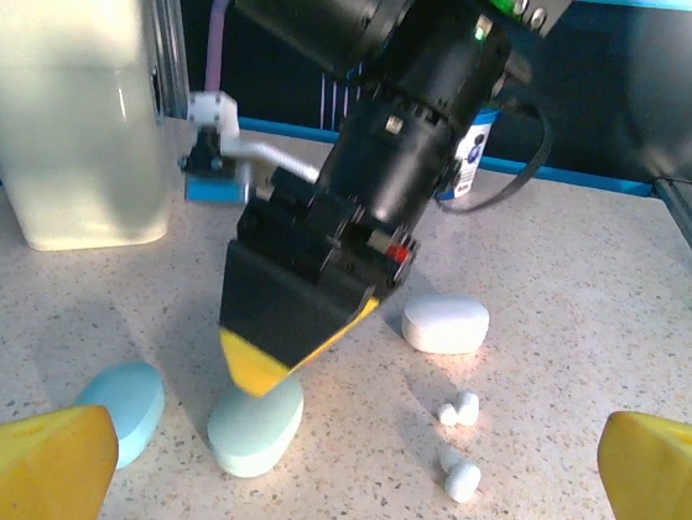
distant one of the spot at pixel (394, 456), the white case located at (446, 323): the white case located at (446, 323)
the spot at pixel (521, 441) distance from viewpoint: 0.27 m
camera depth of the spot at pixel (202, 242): 0.44 m
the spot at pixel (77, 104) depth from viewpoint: 0.35 m
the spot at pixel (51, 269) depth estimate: 0.39 m
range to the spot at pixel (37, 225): 0.40 m
